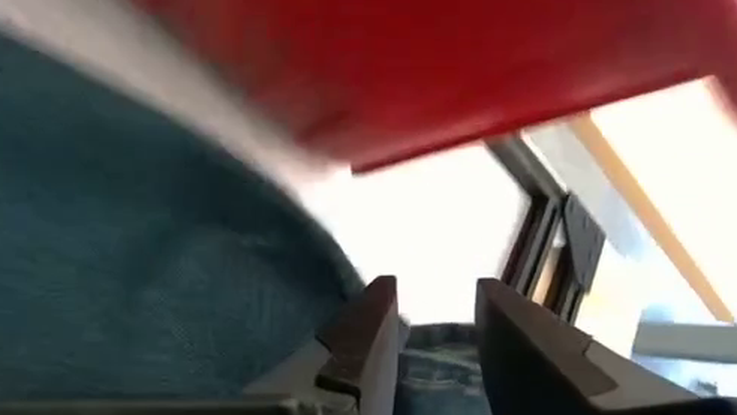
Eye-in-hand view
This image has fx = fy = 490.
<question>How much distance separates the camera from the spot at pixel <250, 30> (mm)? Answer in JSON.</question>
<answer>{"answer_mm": 206}</answer>
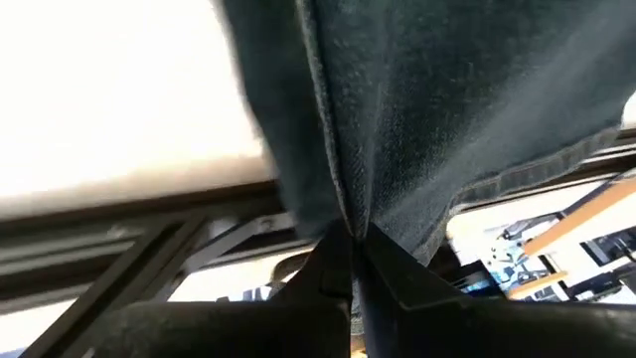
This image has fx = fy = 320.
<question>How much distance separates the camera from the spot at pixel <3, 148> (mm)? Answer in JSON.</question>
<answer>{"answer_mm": 125}</answer>
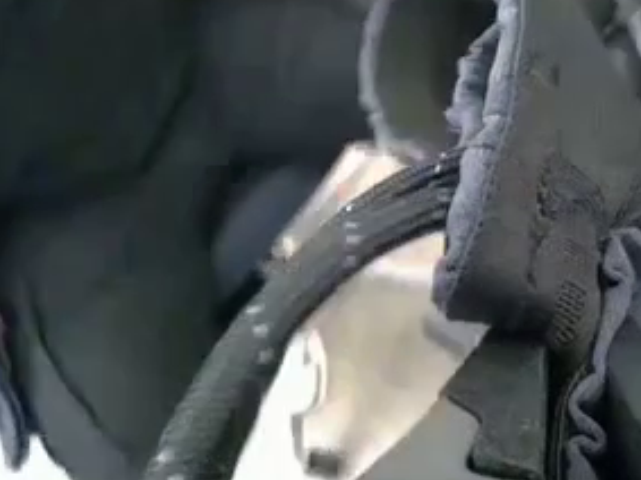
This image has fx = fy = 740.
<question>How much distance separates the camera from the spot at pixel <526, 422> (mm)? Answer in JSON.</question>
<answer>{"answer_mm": 67}</answer>
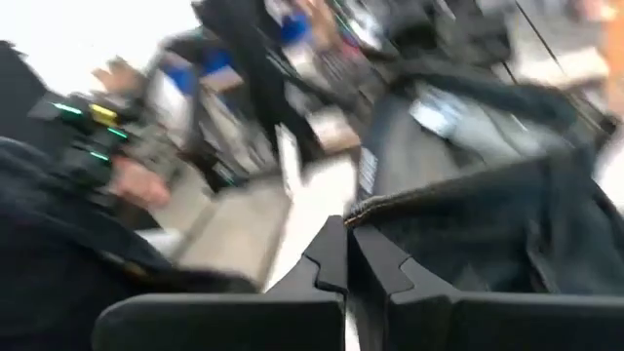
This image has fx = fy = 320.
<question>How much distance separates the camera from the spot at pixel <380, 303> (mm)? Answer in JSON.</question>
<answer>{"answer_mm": 65}</answer>
